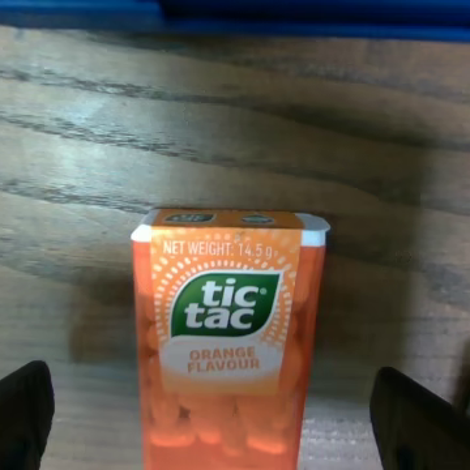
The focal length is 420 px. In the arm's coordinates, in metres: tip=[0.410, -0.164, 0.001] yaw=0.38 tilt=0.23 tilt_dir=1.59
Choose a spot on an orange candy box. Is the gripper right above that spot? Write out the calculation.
Orange candy box: pixel (231, 325)
Where the gripper would land: (203, 392)
Offset right in the image ≈ 0.006 m
Offset up in the image ≈ 0.019 m
Image right, in the arm's axes = (cos(yaw), sin(yaw)) = (cos(0.38), sin(0.38)) = (0.929, 0.371)
Image up, in the arm's axes = (-sin(yaw), cos(yaw)) = (-0.371, 0.929)
Move = offset right × image right + offset up × image up = 0.006 × (0.929, 0.371) + 0.019 × (-0.371, 0.929) = (-0.001, 0.020) m
Target = tip + move = (0.410, -0.164) + (-0.001, 0.020) = (0.409, -0.144) m
Distance to move = √((-0.001)² + 0.020²) = 0.02002 m
Lined up (within 0.02 m)? 0.02002 ≥ 0.02, so no
